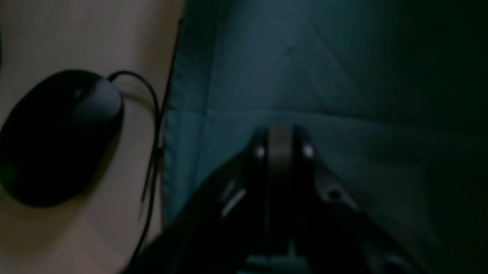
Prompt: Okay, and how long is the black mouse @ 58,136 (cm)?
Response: 10.4 cm

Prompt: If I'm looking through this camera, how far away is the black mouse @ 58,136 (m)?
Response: 0.205 m

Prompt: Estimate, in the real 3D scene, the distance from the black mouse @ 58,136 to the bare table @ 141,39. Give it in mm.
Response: 99 mm

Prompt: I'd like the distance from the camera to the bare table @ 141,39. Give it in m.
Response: 0.241 m

